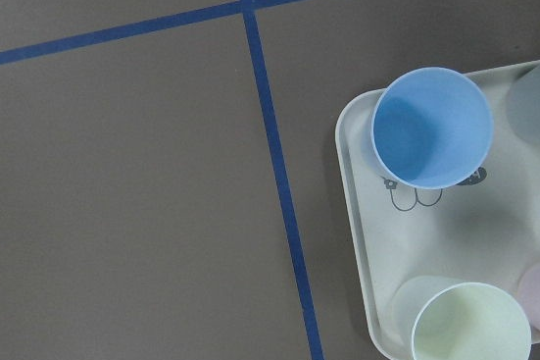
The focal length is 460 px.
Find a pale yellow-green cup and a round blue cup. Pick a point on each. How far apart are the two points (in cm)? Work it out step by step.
Pale yellow-green cup: pixel (471, 338), depth ≈ 34.3 cm
Round blue cup: pixel (432, 126), depth ≈ 35.3 cm
Difference in the image plane ≈ 16.4 cm
Depth difference = 35.3 − 34.3 = 1.0 cm
Total distance = √(difference in the image plane² + depth difference²) = √(16.4² + 1.0²) = 16.4 cm
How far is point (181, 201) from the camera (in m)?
0.380
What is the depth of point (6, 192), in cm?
38.2
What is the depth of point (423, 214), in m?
0.376
